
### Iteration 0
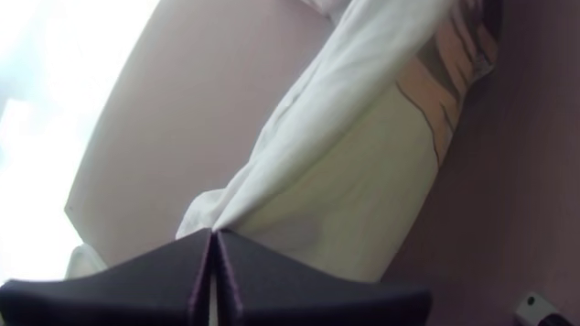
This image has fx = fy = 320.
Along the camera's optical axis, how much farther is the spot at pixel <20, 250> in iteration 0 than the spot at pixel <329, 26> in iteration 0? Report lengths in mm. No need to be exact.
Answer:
approx. 258 mm
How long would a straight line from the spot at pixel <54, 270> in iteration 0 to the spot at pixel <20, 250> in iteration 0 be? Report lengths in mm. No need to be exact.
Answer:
approx. 155 mm

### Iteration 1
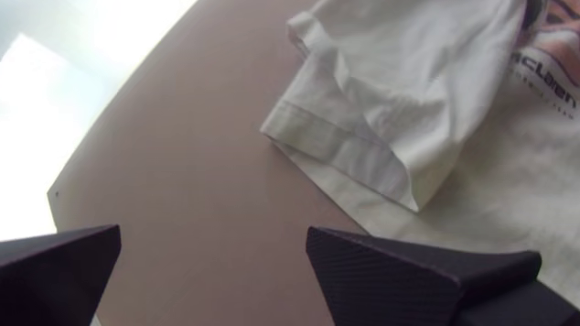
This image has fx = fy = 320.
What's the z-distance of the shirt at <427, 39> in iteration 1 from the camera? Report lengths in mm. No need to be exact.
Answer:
approx. 215 mm
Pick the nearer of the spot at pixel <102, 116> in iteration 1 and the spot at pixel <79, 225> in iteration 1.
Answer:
the spot at pixel <79, 225> in iteration 1

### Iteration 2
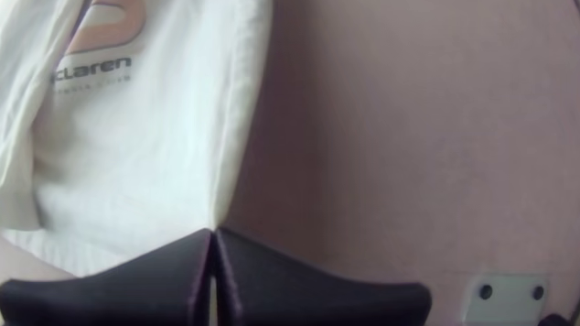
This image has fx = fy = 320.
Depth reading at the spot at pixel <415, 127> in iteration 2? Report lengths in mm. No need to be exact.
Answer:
approx. 149 mm

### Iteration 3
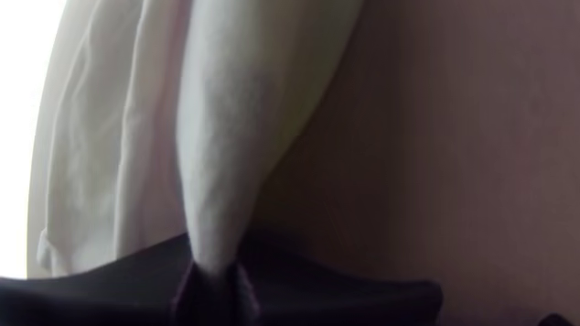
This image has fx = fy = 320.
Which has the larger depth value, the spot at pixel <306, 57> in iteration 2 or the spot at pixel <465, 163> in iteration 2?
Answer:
the spot at pixel <306, 57> in iteration 2
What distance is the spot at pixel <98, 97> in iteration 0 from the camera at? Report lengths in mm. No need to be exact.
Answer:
approx. 607 mm
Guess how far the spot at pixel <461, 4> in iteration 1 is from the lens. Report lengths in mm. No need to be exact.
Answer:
approx. 203 mm
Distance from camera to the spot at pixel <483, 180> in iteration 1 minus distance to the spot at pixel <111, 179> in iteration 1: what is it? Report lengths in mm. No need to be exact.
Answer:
approx. -125 mm
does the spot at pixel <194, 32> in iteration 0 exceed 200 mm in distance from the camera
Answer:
yes
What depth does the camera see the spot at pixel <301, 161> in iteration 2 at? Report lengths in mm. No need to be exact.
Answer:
approx. 157 mm
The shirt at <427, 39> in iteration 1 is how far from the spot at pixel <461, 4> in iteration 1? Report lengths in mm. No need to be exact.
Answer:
approx. 48 mm
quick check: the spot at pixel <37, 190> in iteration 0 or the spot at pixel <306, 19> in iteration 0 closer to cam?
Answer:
the spot at pixel <306, 19> in iteration 0
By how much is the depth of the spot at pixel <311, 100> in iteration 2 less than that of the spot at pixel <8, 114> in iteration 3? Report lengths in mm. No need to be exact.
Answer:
200 mm
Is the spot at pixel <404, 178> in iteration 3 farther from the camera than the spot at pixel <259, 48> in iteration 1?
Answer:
no
